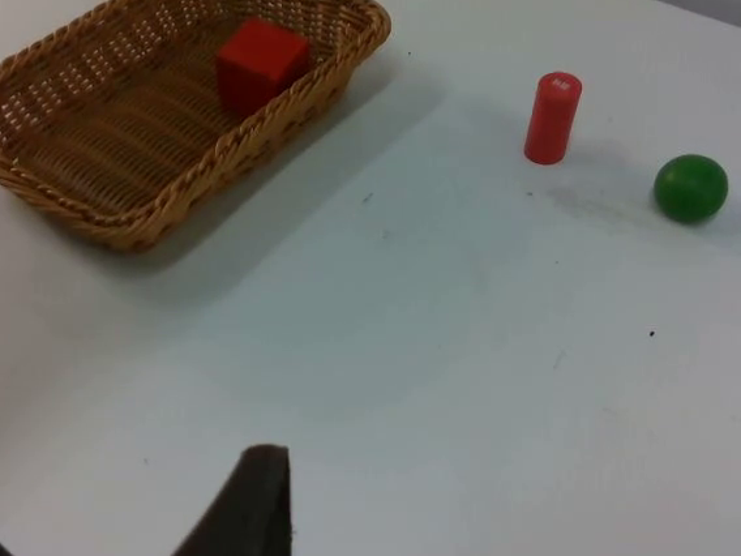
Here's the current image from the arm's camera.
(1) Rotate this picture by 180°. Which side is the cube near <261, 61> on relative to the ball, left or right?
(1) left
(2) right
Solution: (2)
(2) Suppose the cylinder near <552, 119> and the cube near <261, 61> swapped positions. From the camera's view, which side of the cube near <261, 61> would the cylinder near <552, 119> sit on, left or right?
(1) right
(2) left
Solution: (2)
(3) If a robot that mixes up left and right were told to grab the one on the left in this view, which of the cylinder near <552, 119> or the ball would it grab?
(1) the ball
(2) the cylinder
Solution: (1)
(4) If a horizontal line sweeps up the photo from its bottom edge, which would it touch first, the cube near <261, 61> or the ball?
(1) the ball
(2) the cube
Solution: (1)
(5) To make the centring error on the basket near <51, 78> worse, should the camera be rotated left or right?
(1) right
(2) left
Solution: (1)
